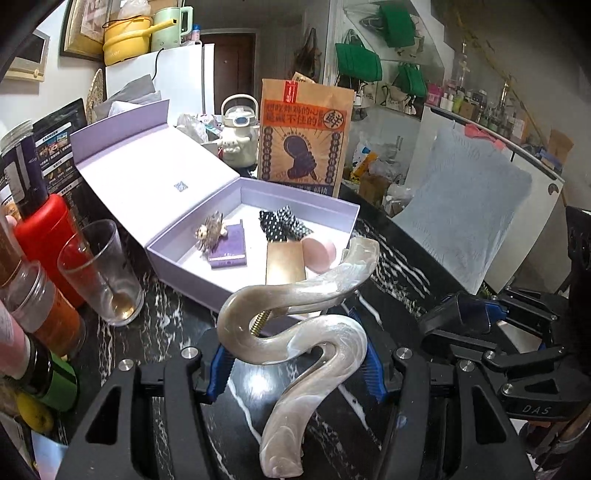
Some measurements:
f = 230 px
farther object (the spot at [282, 418] | the spot at [320, 221]):
The spot at [320, 221]
far object the spot at [269, 267] vs the spot at [202, 183]:
The spot at [202, 183]
distance camera to the spot at [388, 117]:
191 cm
the spot at [282, 418] / the spot at [448, 258] distance:
85 cm
depth at the spot at [192, 284]:
23 cm
the spot at [448, 258] camera distance:
70 cm
estimated 3D distance, the spot at [202, 183] to the spot at [269, 267]:
20 cm
